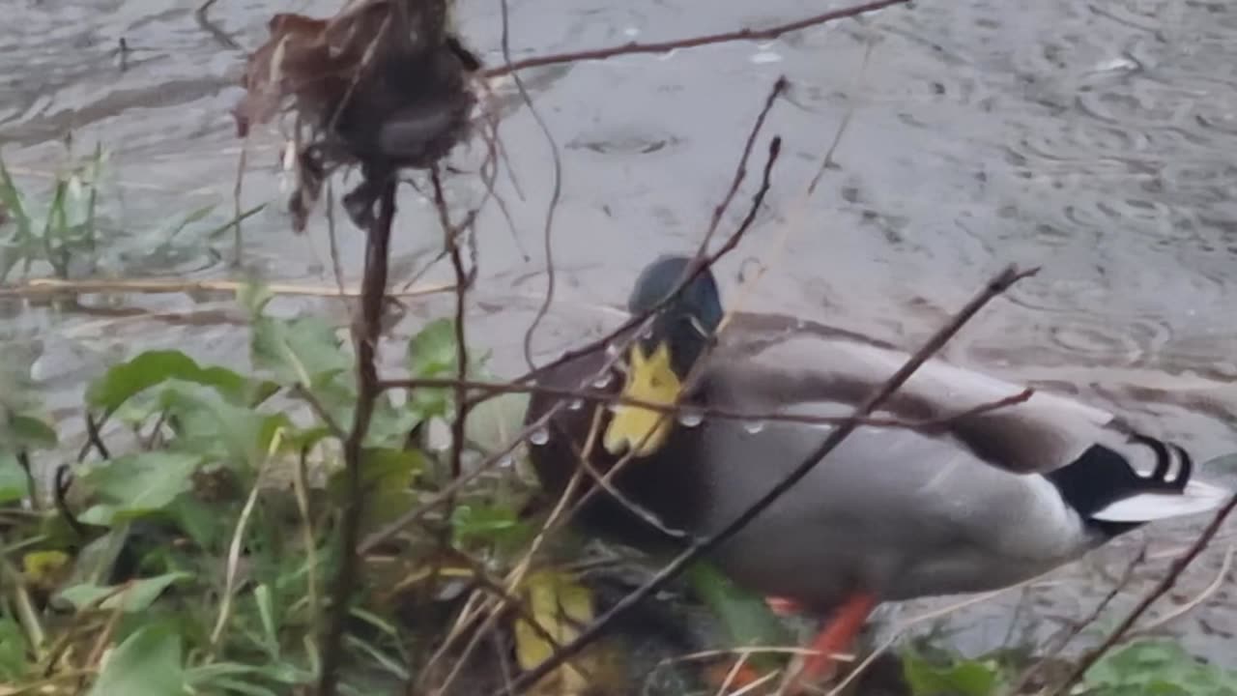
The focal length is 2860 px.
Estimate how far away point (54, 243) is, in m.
1.926
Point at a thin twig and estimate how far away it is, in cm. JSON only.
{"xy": [785, 484], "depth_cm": 129.0}
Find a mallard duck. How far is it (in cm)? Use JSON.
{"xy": [862, 484], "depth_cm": 169.3}
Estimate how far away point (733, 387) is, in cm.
169.9
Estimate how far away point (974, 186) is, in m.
2.356
